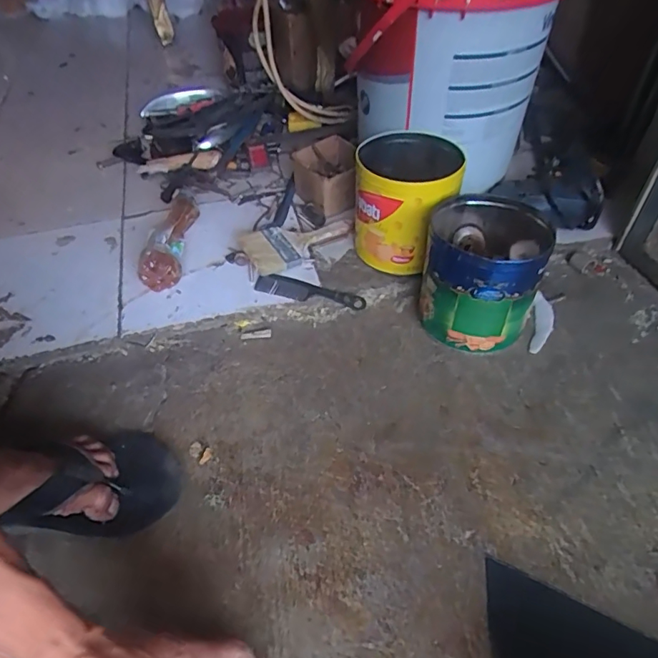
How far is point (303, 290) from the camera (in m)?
0.72
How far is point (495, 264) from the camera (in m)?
0.59
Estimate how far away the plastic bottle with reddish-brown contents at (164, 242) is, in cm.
76.3
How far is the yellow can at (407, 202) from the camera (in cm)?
74.0
